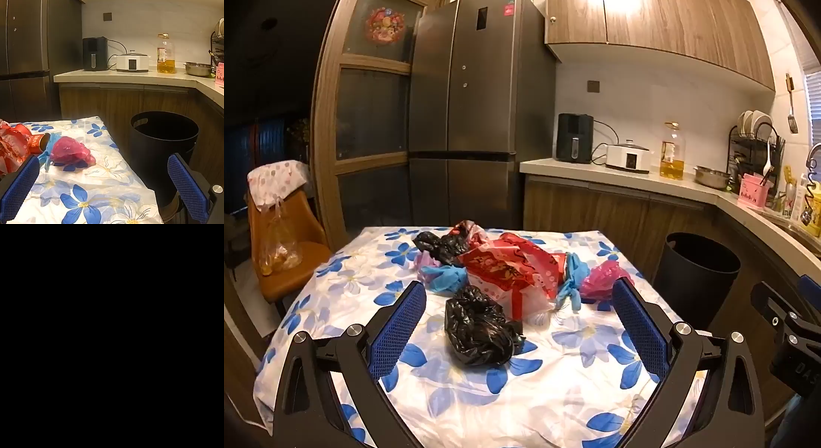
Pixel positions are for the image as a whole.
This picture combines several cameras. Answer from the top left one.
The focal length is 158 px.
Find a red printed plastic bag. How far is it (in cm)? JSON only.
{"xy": [4, 145], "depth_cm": 31.5}
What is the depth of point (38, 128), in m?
0.603
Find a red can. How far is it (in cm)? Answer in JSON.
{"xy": [37, 142], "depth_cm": 38.6}
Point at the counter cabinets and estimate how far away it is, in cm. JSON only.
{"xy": [129, 102], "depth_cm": 102.1}
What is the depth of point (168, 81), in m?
0.887
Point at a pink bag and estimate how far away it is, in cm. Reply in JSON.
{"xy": [72, 151], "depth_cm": 36.0}
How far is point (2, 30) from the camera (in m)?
0.950
